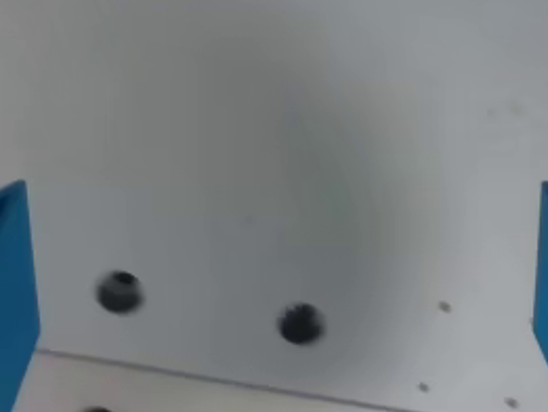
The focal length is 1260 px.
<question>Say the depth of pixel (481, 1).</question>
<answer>43.7 centimetres.</answer>
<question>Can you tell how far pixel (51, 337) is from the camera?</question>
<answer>49.1 centimetres.</answer>
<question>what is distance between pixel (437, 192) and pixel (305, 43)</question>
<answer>7.6 centimetres.</answer>
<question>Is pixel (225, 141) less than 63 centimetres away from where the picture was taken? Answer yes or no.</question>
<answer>Yes.</answer>
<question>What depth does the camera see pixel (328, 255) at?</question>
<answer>47.8 centimetres.</answer>
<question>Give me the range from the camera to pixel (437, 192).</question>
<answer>46.7 centimetres.</answer>
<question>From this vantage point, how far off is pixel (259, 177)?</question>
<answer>46.5 centimetres.</answer>
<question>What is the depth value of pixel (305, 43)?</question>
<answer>44.3 centimetres.</answer>
